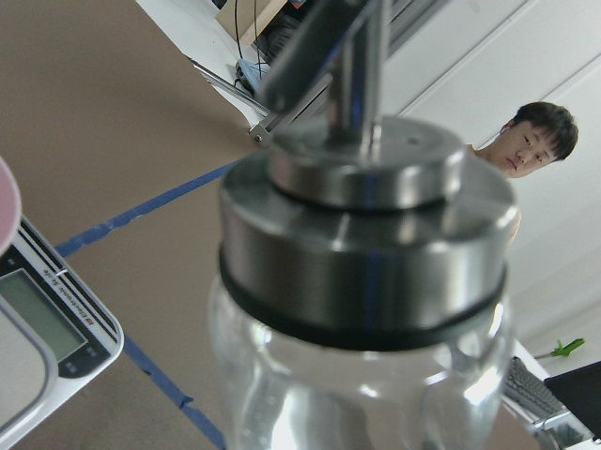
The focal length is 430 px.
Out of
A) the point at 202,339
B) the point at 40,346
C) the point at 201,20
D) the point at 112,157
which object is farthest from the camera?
the point at 201,20

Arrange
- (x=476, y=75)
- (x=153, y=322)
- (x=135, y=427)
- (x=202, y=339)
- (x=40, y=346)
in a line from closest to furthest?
(x=40, y=346), (x=135, y=427), (x=153, y=322), (x=202, y=339), (x=476, y=75)

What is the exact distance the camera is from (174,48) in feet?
2.036

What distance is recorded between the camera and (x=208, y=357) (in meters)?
0.320

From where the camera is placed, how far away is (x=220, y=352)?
0.308m

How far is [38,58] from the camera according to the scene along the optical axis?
0.393 meters

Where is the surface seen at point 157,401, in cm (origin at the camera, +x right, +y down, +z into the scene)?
(-9.0, 11.1, 26.9)

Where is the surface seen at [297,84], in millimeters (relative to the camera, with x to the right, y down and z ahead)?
(-2, -67, 209)

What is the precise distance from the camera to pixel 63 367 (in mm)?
221

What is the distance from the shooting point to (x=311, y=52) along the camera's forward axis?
0.209 meters

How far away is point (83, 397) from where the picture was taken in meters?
0.239

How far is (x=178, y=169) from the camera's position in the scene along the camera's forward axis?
44.3 cm

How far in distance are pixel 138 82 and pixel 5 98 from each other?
175 mm

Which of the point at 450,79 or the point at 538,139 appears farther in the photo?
the point at 450,79

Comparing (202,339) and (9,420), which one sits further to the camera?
(202,339)

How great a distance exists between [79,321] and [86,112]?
0.749 feet

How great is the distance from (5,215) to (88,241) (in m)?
0.173

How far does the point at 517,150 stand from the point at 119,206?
1.345 m

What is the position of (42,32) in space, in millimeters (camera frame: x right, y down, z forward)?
(-254, -188, 423)

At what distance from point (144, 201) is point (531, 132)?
1336 millimetres

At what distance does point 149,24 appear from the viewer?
2.012ft

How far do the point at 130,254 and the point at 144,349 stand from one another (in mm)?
77

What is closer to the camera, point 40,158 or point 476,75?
point 40,158
